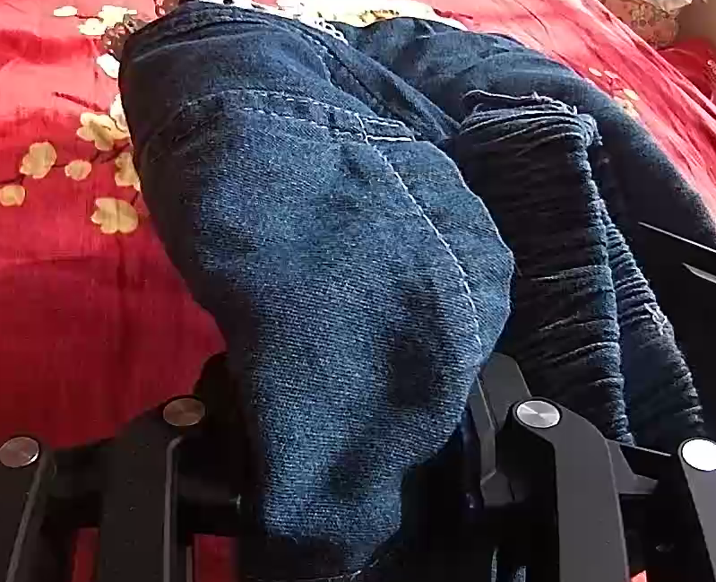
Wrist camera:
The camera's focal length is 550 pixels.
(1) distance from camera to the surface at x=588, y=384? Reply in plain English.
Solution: It's 103 millimeters away.
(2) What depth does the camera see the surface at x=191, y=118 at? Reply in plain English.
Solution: The surface at x=191, y=118 sits about 102 millimeters away.
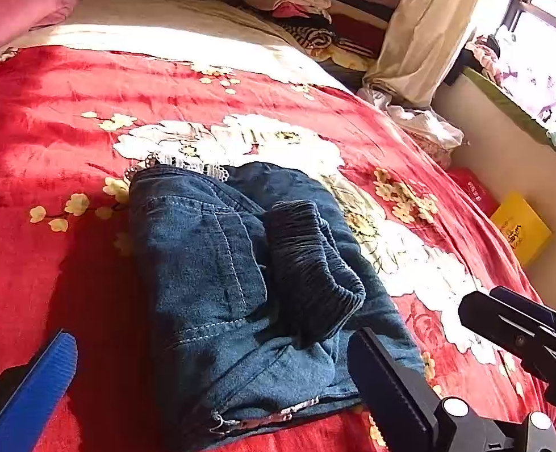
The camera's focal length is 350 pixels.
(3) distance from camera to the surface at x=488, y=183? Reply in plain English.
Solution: It's 1557 millimeters away.
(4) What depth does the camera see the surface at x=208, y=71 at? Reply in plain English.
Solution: The surface at x=208, y=71 sits about 569 millimeters away.
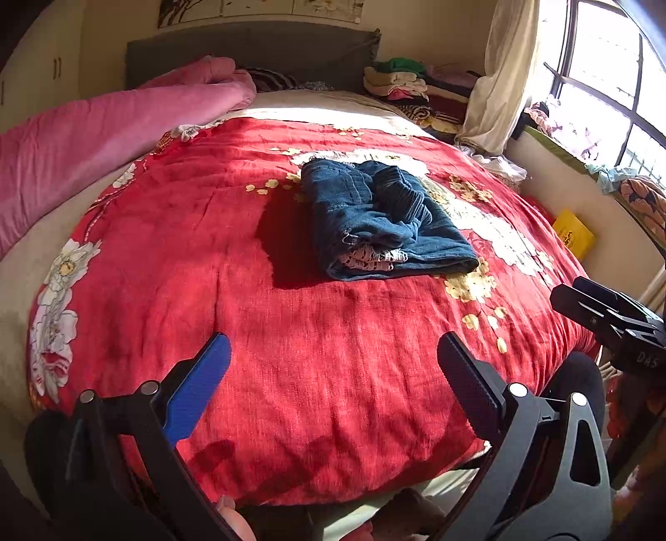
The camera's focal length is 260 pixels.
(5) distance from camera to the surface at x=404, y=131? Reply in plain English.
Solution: It's 858 millimeters away.
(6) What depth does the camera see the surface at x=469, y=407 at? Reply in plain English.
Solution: The surface at x=469, y=407 sits about 76 millimeters away.
